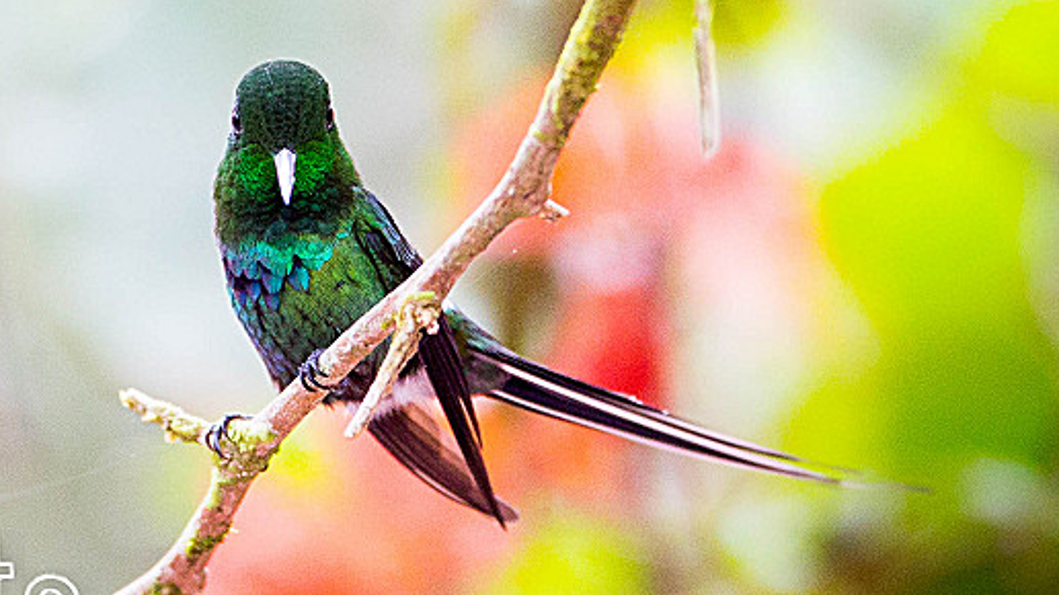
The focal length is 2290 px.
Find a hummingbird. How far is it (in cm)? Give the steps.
Pixel: (356, 265)
Endpoints: (220, 167), (842, 481)
Size in the image = √((842 - 220)² + (481 - 167)²) = 697 px
Actual size ≈ 8.0 cm
Distance from the camera = focal length · actual size / size in the image = 2290 · 8.0 / 697 = 26.3 cm
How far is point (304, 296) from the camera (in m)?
0.265
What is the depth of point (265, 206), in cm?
26.2
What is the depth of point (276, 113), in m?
0.251
